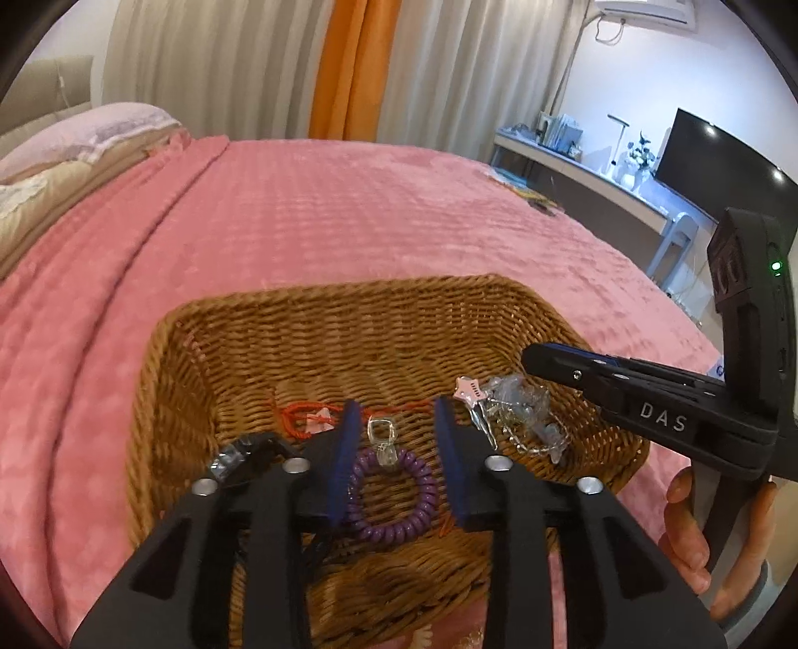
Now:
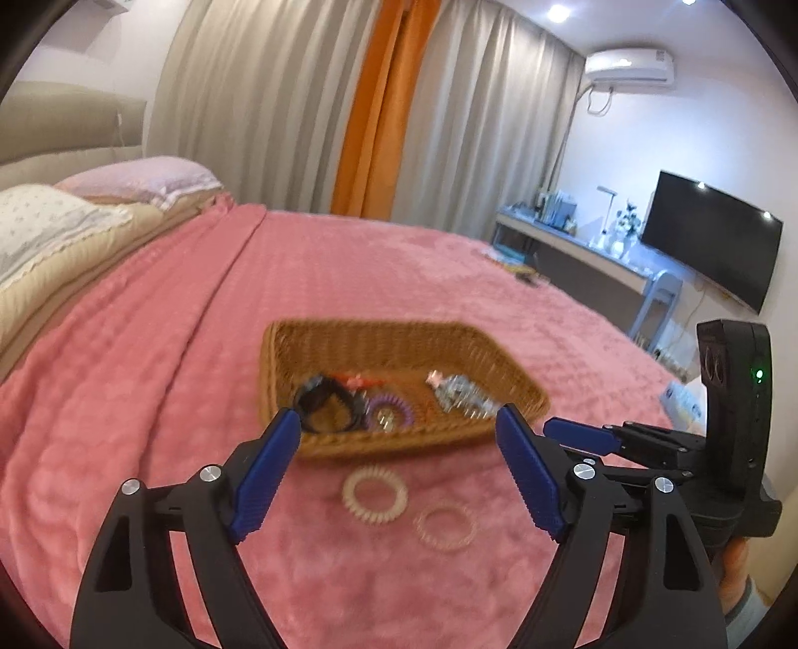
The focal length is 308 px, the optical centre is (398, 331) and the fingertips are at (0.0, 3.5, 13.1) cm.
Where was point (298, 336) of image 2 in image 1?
[218, 329]
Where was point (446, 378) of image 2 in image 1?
[485, 385]
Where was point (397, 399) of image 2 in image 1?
[402, 452]
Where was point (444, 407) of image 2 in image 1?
[492, 447]
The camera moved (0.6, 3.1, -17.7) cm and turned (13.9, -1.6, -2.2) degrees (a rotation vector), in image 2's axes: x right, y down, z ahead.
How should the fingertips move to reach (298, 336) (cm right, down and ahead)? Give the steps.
Match in image 1: (218, 329)
Lens distortion: too large to triangulate
Depth by eye ≈ 34.3 cm
Right of the camera ≈ -11.6 cm
Down from the camera ≈ 0.6 cm
Offset = (right, down, depth) − fingertips = (-11.6, 0.6, 34.3) − (0.0, 3.5, 13.1) = (-11.6, -2.9, 21.2) cm
If I closed now, would that point be between the fingertips? no
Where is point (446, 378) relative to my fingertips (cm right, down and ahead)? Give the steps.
Match in image 1: (485, 385)
Lens distortion: small
Corrected for the turn = (485, 385) rotated by (-13.9, 1.6, 2.2) degrees = (498, 472)
Disparity in y = 472 − 378 = 94 px
Pixels from centre = 472 − 331 = 141 px
Depth = (focal length × move down − pixels from centre × move ahead) ÷ disparity = (308 × 3.1 − 141 × (-17.7)) ÷ 94 = (954.8 − (-2495.7)) ÷ 94 = 3450.5 ÷ 94 = 36.7 cm
Right of the camera = (x − centre x) × depth ÷ focal length = (446 − 398) × 36.7 ÷ 308 = 5.7 cm
Down from the camera = (y − centre y) × depth ÷ focal length = (378 − 331) × 36.7 ÷ 308 = 5.6 cm
Offset = (right, down, depth) − fingertips = (5.7, 5.6, 36.7) − (0.0, 3.5, 13.1) = (5.7, 2.1, 23.6) cm
If I closed now, would that point be between the fingertips? no
